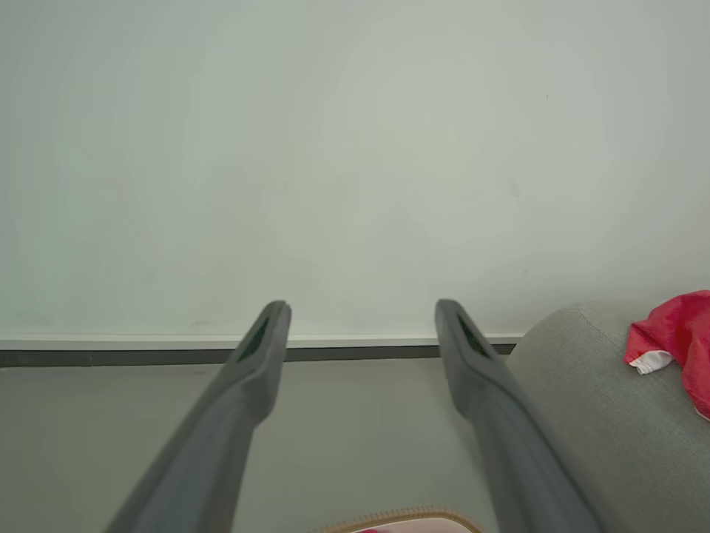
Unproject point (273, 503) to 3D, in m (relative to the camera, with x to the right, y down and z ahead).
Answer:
(-0.122, 0.354, 0.513)

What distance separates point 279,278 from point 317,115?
287 mm

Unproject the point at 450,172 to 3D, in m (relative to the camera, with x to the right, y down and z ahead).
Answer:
(0.168, -0.166, 0.642)

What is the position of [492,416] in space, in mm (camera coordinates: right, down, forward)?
(28, 30, 71)

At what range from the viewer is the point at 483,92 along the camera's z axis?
58.4cm

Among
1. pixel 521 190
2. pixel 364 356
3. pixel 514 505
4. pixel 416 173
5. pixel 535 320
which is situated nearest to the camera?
pixel 514 505

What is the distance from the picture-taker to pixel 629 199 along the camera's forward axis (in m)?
0.792

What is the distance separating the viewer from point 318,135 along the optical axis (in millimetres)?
551

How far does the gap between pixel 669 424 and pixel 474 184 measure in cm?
45.6

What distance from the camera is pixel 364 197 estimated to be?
0.623 metres

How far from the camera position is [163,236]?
1.844 feet

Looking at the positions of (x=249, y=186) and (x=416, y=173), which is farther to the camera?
(x=416, y=173)

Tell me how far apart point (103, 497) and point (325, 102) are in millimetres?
639

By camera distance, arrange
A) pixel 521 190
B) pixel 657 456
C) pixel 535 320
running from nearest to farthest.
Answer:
pixel 657 456 < pixel 521 190 < pixel 535 320

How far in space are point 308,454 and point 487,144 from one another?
0.617 meters

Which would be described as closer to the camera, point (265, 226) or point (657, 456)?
point (657, 456)

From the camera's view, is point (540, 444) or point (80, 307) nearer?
point (540, 444)

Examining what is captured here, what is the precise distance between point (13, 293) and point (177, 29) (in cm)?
47.2

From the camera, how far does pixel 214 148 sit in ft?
1.704

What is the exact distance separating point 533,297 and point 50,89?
3.202 ft

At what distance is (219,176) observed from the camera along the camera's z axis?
54.1 centimetres

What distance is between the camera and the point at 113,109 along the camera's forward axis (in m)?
0.461

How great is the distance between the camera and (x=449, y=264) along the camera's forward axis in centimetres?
75.2
